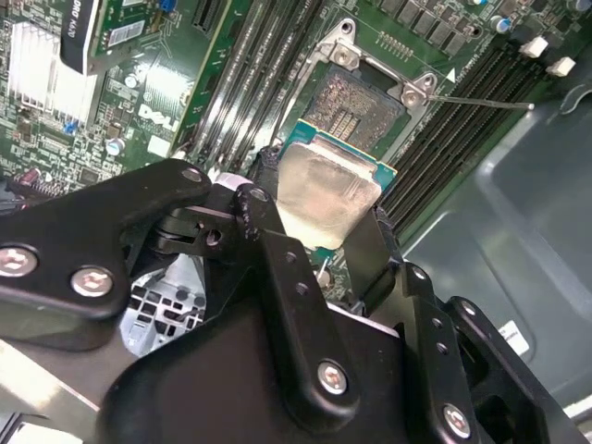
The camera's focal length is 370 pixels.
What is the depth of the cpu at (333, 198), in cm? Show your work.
True size ≈ 4.1 cm
Edges: (278, 167), (363, 215)
Apparent size = √((363 - 278)² + (215 - 167)²) = 98 px
Distance = focal length × true size / apparent size = 370 × 4.1 / 98 = 15.5 cm
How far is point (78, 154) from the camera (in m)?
0.24
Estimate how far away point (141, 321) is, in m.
0.29
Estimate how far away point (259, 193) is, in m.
0.11
